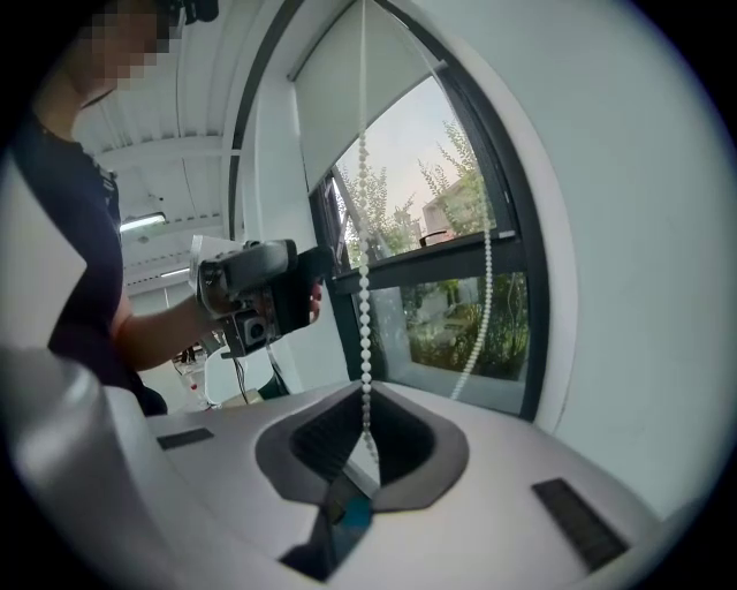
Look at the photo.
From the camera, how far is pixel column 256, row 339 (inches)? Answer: 6.9 inches
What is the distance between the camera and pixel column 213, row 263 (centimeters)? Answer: 14.5 centimeters
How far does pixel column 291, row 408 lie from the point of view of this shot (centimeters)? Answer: 6.7 centimeters
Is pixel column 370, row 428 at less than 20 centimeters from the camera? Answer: yes
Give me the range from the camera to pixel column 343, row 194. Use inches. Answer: 32.7 inches
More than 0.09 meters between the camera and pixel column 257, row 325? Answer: yes
